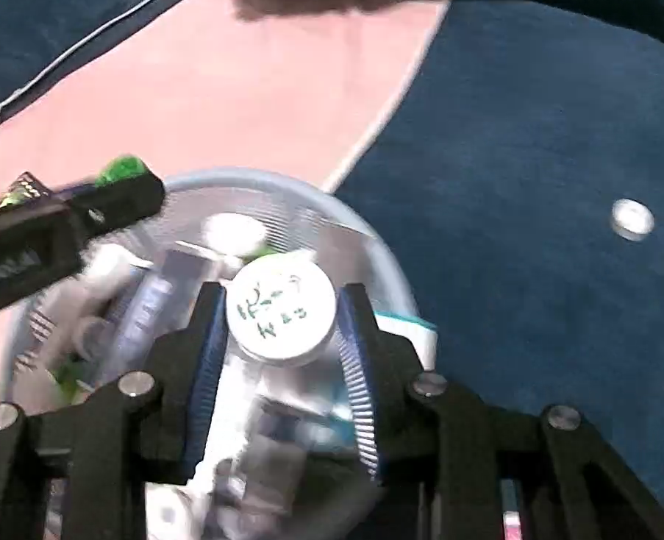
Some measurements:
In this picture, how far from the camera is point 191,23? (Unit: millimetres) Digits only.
576

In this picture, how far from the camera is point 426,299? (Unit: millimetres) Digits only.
300

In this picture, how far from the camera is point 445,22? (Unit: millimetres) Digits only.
469

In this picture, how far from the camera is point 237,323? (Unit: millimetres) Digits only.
114

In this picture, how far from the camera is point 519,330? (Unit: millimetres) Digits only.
274

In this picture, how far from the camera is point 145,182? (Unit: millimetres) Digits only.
164

